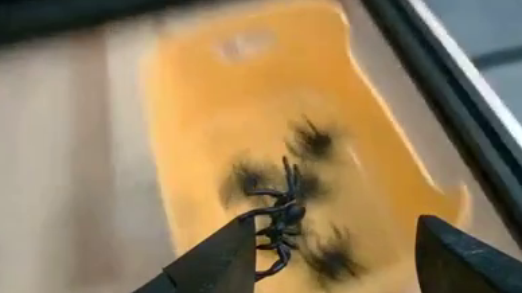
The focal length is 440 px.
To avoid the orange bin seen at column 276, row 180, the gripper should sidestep right.
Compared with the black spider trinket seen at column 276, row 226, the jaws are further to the right in the image.
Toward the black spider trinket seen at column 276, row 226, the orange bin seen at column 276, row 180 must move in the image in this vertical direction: down.
